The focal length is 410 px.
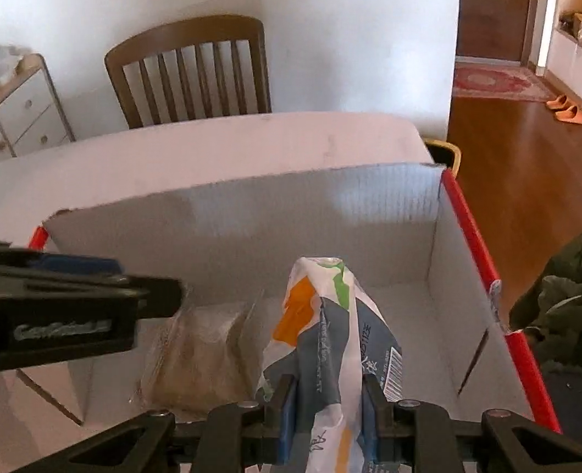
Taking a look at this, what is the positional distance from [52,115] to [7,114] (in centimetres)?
23.2

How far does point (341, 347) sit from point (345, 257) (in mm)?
166

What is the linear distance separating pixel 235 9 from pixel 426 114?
67.5 cm

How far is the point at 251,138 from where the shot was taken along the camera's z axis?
1.631ft

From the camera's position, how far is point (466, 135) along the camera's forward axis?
182.6 centimetres

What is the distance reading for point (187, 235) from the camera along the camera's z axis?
27.2 cm

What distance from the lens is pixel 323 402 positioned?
0.114 m

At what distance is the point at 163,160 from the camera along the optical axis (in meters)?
0.490

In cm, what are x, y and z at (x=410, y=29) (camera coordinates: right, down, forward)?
(33.0, -61.3, 105.8)

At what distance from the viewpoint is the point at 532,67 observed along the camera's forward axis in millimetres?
2357

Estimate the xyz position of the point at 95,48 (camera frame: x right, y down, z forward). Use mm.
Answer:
(-617, -603, 1097)

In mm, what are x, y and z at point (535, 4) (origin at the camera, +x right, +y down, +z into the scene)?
(1588, -1652, 2117)

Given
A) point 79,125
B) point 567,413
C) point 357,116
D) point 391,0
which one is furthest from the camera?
point 79,125

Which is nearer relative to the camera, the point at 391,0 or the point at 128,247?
the point at 128,247

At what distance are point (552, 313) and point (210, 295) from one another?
1.753 feet

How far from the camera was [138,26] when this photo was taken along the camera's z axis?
3.483ft

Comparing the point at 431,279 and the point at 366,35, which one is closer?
the point at 431,279

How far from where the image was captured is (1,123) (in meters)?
0.918

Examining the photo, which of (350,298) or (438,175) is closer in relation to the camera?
(350,298)

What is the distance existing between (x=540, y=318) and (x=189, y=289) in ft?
1.847

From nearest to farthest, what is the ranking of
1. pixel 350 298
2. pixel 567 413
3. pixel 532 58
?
1. pixel 350 298
2. pixel 567 413
3. pixel 532 58

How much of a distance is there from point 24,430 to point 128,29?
1.192 metres

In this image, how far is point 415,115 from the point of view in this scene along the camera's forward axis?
1255 millimetres
